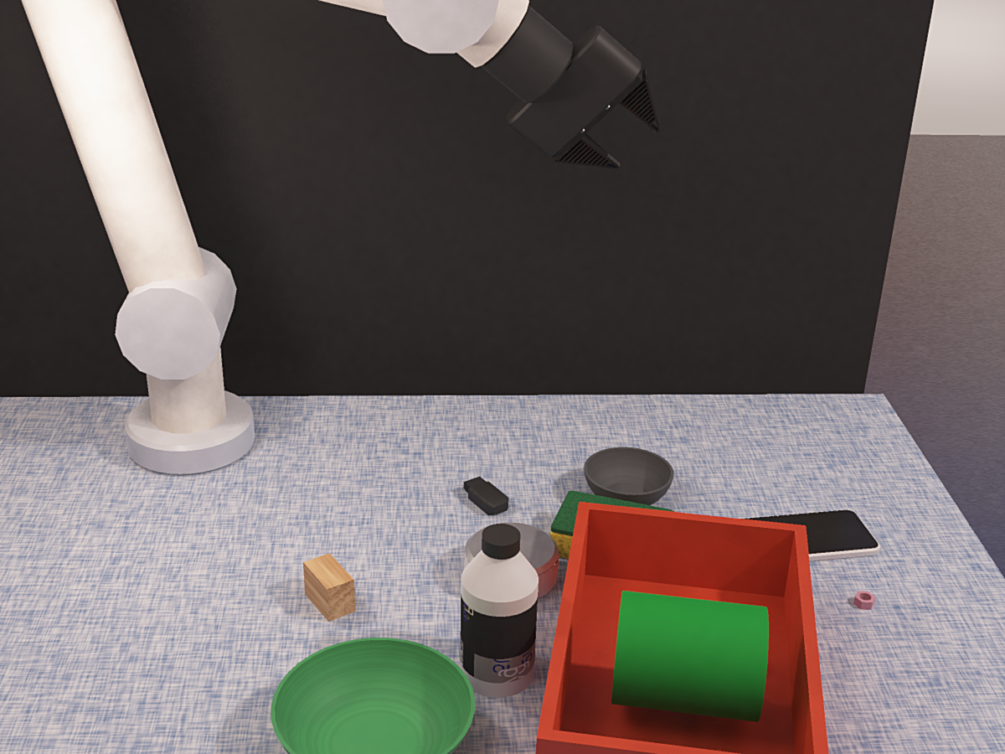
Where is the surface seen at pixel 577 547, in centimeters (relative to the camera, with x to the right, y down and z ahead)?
(6.4, 14.5, 108.6)

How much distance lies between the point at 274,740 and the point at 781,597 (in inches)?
18.29

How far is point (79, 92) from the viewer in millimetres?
1146

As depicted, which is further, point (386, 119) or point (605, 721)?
point (386, 119)

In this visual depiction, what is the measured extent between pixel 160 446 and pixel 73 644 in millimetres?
269

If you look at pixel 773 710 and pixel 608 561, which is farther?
pixel 608 561

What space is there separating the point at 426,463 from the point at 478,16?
472mm

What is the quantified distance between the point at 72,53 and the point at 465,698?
0.654 meters

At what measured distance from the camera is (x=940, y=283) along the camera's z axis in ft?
13.702

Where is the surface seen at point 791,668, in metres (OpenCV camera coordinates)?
(0.237, 0.240, 1.051)

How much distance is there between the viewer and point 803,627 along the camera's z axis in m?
1.000

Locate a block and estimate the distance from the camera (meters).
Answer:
(329, 586), 1.094 meters

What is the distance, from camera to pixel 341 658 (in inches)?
40.06

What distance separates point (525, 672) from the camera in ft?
3.379

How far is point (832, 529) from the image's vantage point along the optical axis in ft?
4.058

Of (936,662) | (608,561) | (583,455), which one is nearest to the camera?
(936,662)

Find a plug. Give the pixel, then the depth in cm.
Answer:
[486, 496], 126.0 cm

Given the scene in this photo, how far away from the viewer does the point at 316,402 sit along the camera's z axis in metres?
1.450

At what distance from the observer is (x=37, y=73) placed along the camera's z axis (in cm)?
136.3
